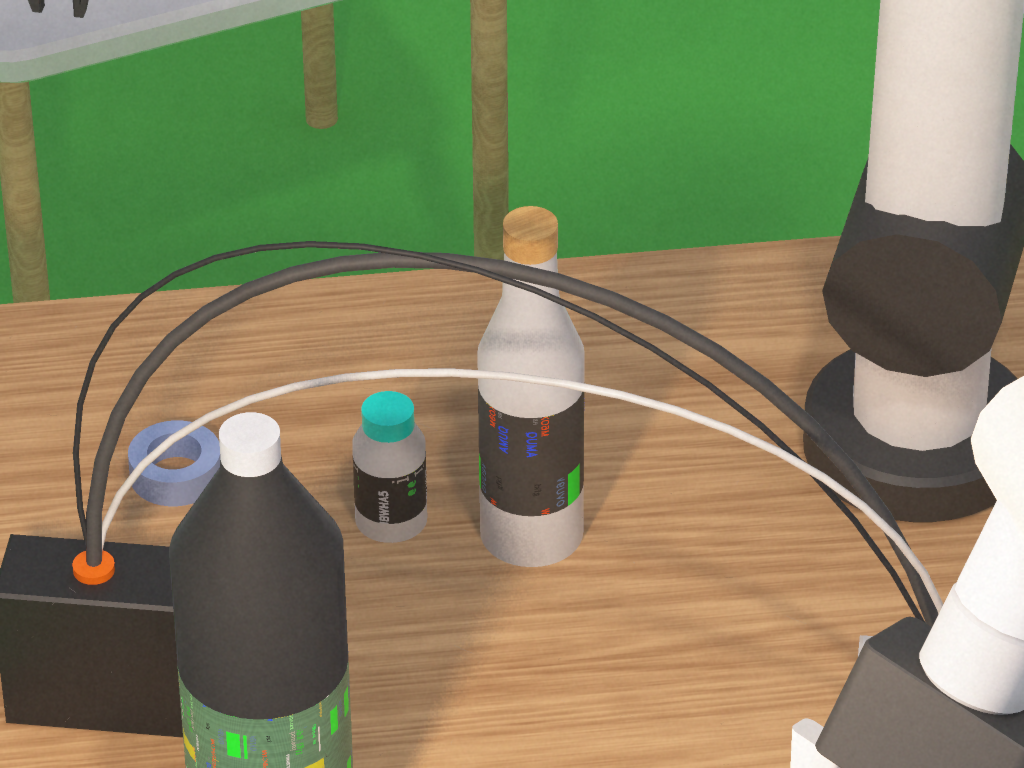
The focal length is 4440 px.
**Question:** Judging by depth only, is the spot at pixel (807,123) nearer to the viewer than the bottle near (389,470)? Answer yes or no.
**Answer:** no

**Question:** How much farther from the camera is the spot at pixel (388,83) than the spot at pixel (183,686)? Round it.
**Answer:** 1.7 m

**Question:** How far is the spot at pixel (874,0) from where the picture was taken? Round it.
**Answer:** 4.0 m

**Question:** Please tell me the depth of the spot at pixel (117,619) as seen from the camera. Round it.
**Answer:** 2.4 m

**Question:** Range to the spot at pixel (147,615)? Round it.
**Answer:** 2.4 m

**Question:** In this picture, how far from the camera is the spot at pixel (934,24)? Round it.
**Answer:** 2.4 m

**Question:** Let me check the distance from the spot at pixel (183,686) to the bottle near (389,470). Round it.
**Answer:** 0.3 m

